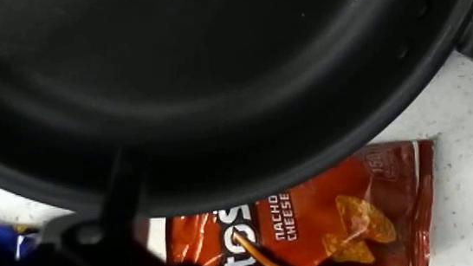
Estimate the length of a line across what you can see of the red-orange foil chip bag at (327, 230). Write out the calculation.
Actual size ≈ 14.0 cm
Endpoints: (166, 247), (431, 220)
Size in pixels = √((431 − 166)² + (247 − 220)²) = 266 px
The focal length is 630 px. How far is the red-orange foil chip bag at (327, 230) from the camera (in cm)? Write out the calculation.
Depth = focal length × actual size ÷ size in pixels = 630 × 14.0 ÷ 266 = 33.2 cm
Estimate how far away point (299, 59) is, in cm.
31.5
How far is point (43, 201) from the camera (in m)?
0.282
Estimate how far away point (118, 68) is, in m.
0.316
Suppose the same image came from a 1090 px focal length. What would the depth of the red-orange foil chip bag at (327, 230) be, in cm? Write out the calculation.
Depth = focal length × actual size ÷ size in pixels = 1090 × 14.0 ÷ 266 = 57.4 cm
